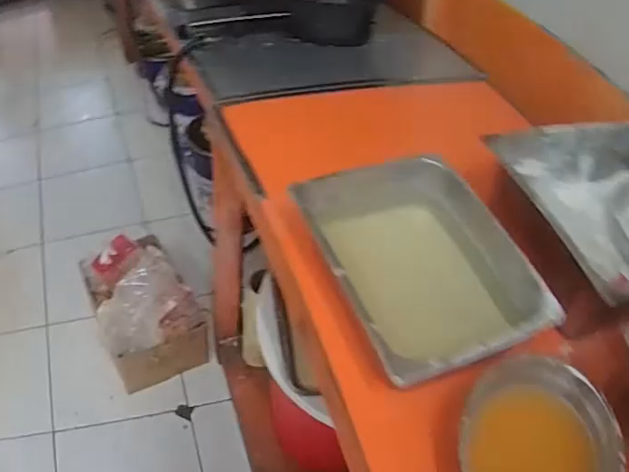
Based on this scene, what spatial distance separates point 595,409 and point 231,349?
1.13 metres

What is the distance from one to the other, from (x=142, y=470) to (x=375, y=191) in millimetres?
1008

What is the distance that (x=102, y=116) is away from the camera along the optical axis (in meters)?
2.47

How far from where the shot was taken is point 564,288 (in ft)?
2.44

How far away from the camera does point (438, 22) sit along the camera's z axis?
4.576 feet

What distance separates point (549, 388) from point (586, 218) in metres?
0.42

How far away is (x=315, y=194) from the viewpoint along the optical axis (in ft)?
2.50

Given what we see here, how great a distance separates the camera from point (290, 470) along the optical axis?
1.28m

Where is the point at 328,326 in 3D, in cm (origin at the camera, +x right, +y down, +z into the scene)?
(2.0, 11.6, 72.3)

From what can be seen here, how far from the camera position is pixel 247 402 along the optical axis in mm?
1448

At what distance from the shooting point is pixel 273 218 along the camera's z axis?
0.86m

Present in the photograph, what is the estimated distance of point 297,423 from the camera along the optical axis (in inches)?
52.71

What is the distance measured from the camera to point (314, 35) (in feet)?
4.10

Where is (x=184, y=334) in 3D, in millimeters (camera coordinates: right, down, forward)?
(-351, 269, 1465)

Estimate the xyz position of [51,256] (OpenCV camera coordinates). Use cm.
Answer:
(-92.4, 6.8, 180.6)
